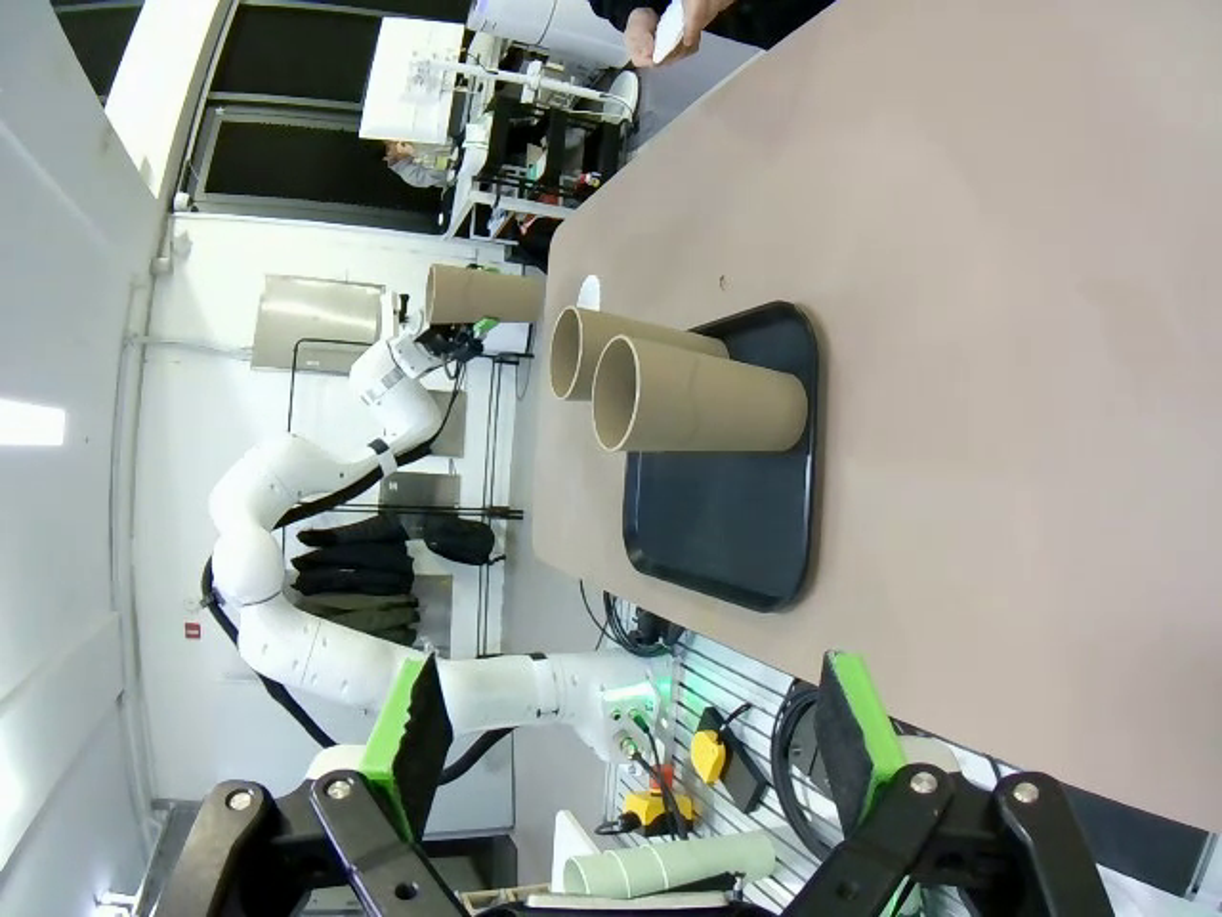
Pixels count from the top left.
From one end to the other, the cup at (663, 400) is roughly 17.0 centimetres.
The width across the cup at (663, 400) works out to 7.1 centimetres.
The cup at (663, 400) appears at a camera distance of 47.9 centimetres.
